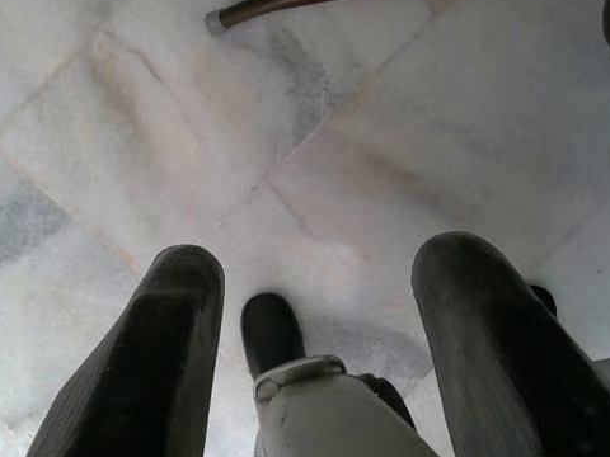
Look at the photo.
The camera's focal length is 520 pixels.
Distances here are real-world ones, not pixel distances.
pixel (445,34)–pixel (374,231) distance ... 263 millimeters.
pixel (445,34) depth value ... 658 millimeters.
deeper of pixel (464,444) and pixel (320,155) ... Pixel (320,155).
pixel (374,231) camera range ... 640 millimeters.
viewer distance to pixel (69,43) ... 619 millimeters.
